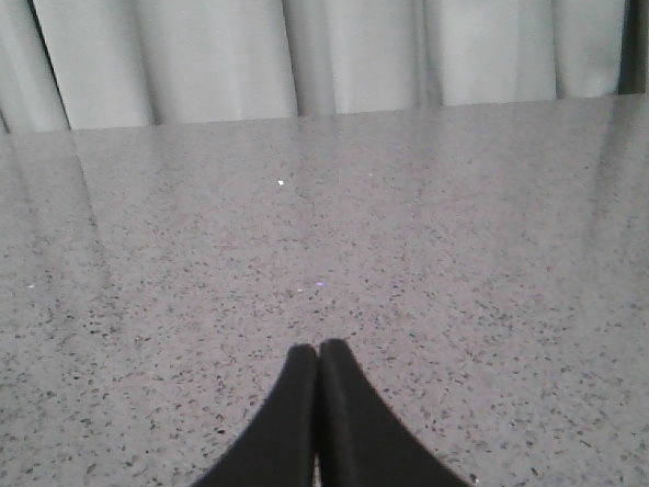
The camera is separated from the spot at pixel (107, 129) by 61.4 cm.
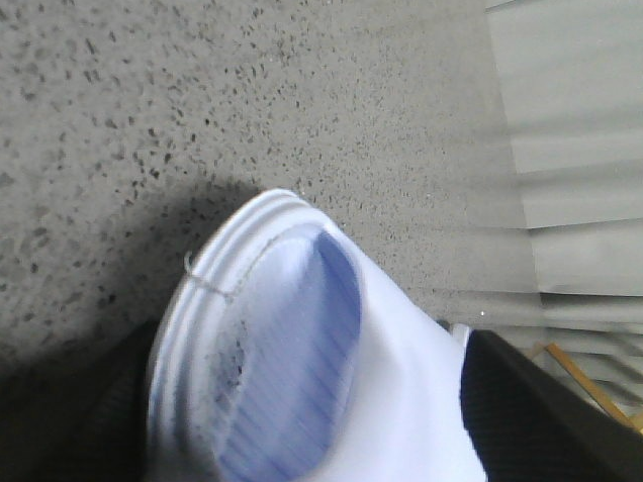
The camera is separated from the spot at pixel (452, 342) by 21.0 cm.
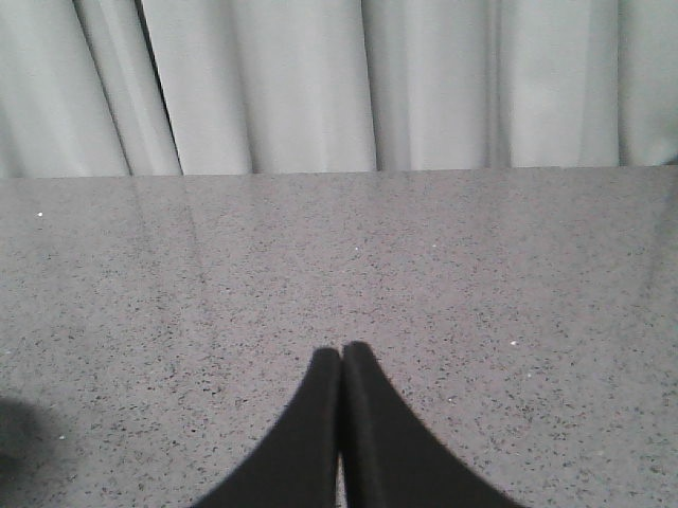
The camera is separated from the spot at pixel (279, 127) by 67.8 cm.
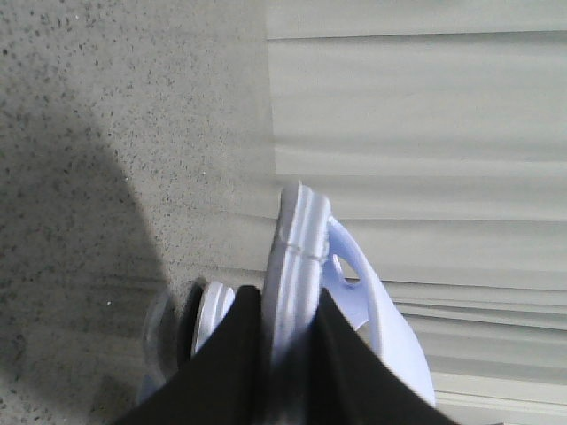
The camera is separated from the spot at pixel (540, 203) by 79.2 cm.
